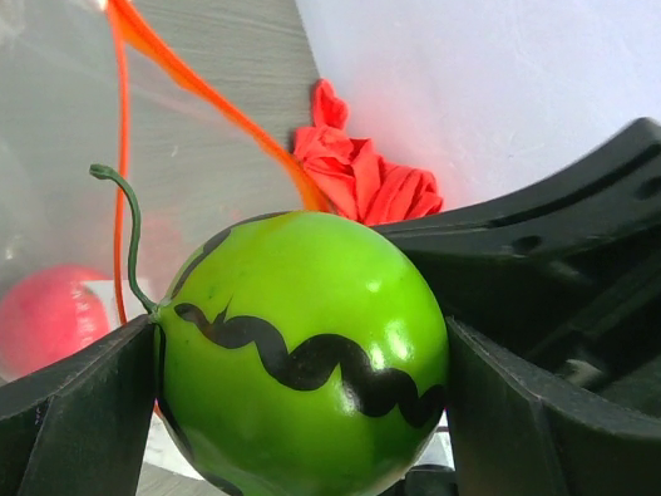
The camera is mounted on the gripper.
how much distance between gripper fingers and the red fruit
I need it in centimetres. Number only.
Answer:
21.1
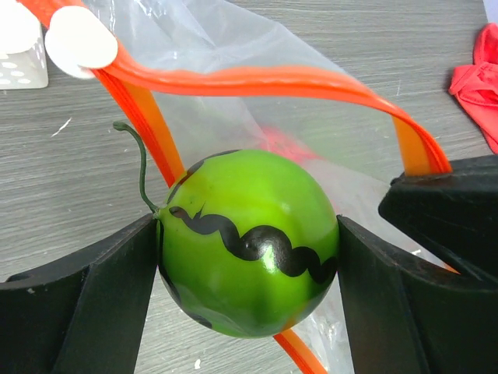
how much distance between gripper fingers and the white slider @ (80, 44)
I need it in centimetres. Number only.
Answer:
9.9
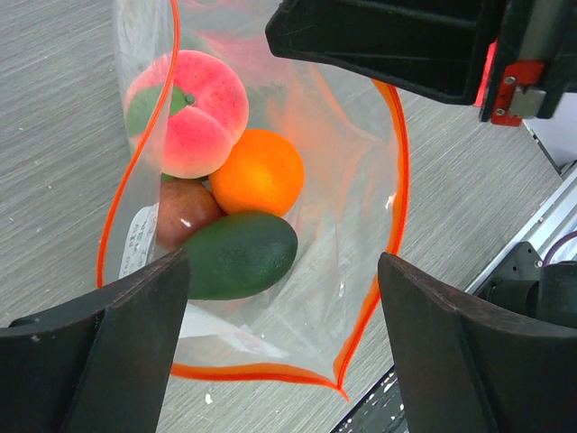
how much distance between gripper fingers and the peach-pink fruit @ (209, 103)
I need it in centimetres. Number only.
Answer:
12.1
